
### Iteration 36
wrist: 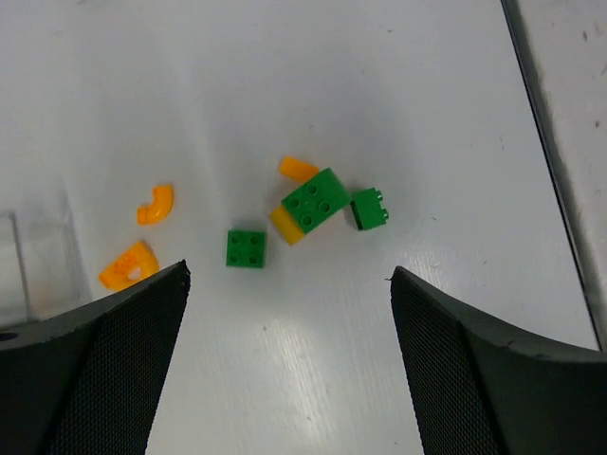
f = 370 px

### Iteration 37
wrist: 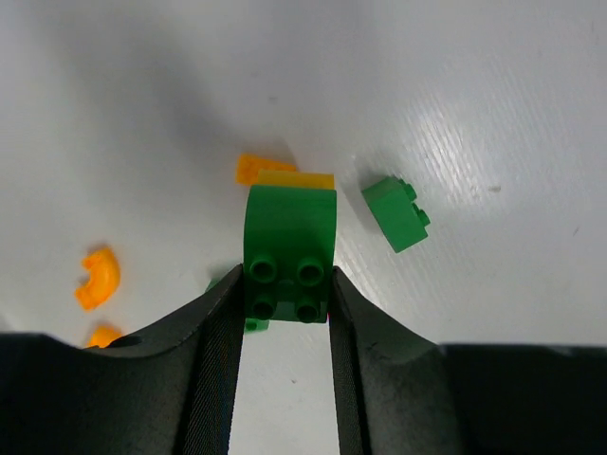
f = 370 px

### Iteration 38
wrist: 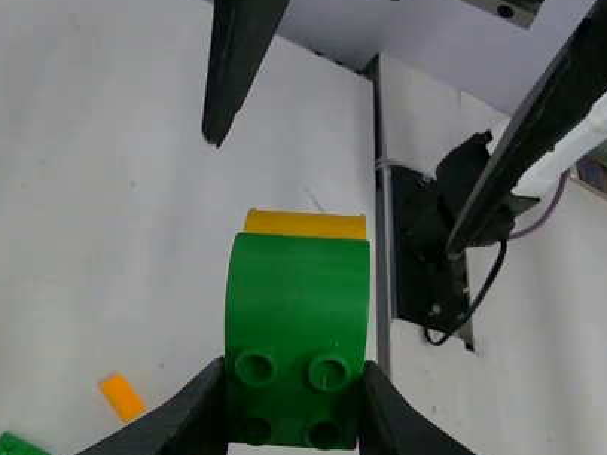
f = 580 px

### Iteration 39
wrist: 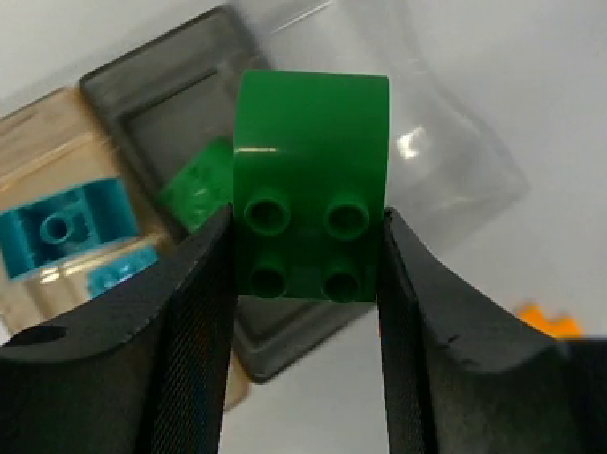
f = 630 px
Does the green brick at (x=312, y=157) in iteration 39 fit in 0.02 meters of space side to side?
No
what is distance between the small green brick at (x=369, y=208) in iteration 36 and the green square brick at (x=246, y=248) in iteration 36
0.106 meters
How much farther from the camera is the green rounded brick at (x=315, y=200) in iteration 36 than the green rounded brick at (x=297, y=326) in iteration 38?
0.144 meters
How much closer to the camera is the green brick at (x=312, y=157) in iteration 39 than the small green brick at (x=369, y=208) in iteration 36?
0.170 meters
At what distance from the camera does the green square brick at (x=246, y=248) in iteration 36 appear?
0.310 meters
